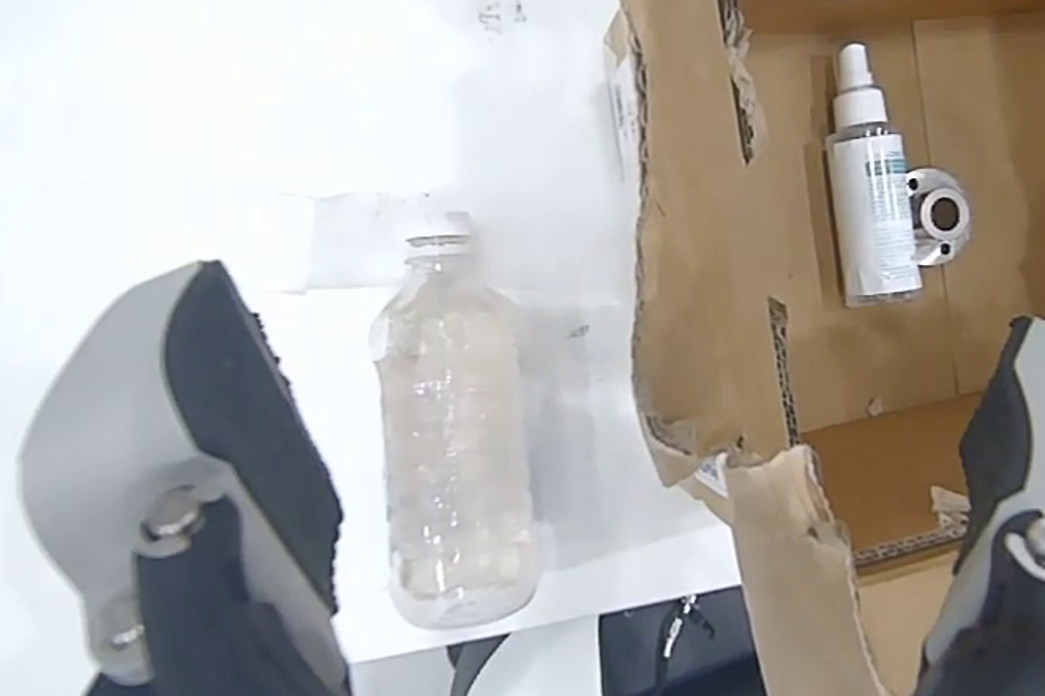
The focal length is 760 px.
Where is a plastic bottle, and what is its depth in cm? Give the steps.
Location: (458, 486)
Opposite edges: (442, 233), (470, 623)
Size in the image = sqrt((470 - 442)**2 + (623 - 233)**2) = 391 px
Real size ~ 18.2 cm
Depth = focal length * real size / size in the image = 760 * 18.2 / 391 = 35.4 cm
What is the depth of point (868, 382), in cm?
42.6
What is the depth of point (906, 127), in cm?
43.4
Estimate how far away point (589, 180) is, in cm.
39.3
